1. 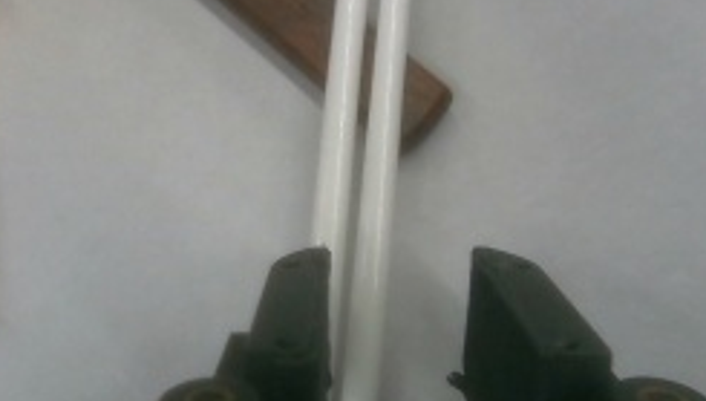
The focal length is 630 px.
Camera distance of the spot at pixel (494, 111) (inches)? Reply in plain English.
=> Roughly 5.2 inches.
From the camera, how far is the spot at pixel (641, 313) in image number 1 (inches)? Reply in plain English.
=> 4.8 inches.
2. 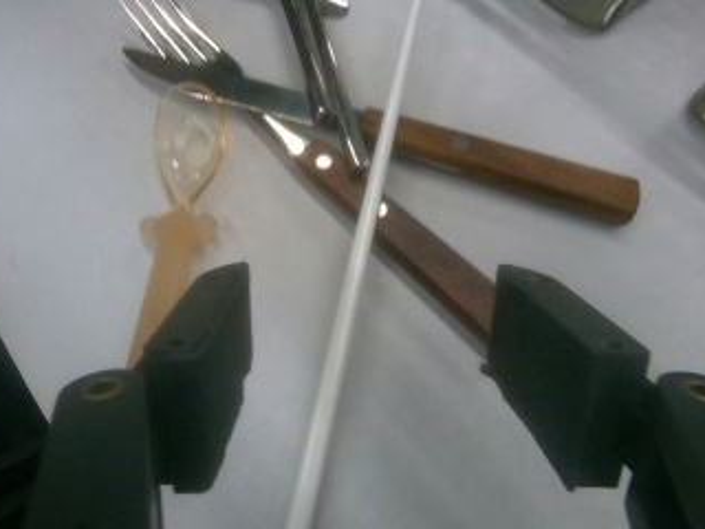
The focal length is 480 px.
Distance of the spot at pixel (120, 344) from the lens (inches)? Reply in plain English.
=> Maybe 6.1 inches.
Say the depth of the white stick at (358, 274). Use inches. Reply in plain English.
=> It's about 6.3 inches away.
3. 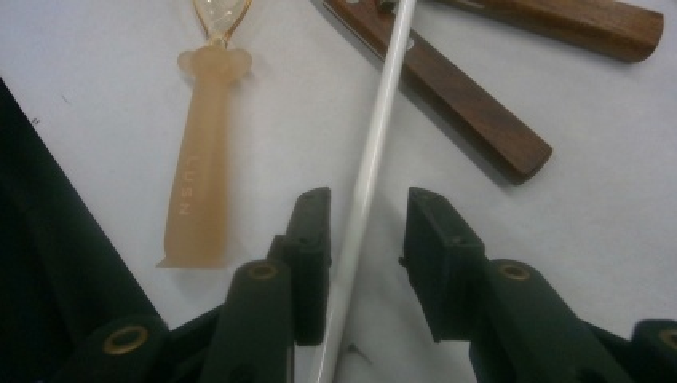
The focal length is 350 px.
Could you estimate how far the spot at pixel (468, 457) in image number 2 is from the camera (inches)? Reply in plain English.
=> About 5.6 inches from the camera.
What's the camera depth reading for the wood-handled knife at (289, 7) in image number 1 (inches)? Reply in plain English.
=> Its depth is about 5.1 inches.
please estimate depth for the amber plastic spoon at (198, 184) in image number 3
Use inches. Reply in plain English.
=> 4.3 inches.
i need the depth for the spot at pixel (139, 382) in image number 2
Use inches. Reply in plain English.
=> I'd estimate 2.6 inches.
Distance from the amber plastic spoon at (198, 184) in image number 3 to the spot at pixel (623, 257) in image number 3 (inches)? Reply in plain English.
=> Around 5.5 inches.
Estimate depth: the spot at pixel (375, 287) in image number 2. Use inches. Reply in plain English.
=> I'd say 6.4 inches.
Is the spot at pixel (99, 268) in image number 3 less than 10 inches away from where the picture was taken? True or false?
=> True
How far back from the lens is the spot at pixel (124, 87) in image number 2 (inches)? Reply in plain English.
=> Approximately 7.7 inches.
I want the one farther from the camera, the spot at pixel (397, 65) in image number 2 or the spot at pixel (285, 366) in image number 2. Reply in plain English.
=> The spot at pixel (397, 65) in image number 2 lies farther out.
